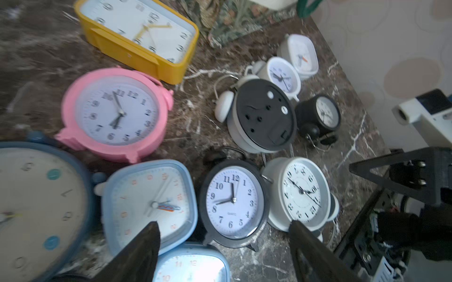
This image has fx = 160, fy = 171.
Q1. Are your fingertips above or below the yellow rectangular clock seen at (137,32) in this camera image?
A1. Below.

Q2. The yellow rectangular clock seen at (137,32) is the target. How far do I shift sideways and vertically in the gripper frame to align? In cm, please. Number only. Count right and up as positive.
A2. -12.7, 11.7

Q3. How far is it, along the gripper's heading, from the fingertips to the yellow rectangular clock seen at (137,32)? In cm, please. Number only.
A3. 21.1

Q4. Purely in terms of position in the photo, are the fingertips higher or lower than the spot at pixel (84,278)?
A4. Higher.

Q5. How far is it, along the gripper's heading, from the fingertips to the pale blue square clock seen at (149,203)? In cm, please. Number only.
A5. 6.6

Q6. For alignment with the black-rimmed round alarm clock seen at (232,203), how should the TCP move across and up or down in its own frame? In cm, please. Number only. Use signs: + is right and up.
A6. 1.1, -8.5

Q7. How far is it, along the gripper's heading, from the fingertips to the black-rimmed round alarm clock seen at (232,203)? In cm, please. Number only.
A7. 9.8

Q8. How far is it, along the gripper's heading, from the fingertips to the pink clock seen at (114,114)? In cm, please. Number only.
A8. 12.3

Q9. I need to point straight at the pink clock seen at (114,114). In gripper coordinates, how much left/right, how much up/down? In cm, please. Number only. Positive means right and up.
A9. -13.3, 2.8

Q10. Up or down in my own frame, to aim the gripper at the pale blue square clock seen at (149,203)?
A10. down

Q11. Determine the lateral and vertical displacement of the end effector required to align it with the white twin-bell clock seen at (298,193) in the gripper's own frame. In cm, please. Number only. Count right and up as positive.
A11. 12.0, -9.8

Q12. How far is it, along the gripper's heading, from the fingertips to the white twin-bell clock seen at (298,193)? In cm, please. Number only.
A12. 13.0

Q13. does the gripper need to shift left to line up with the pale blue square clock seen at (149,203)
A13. Yes.

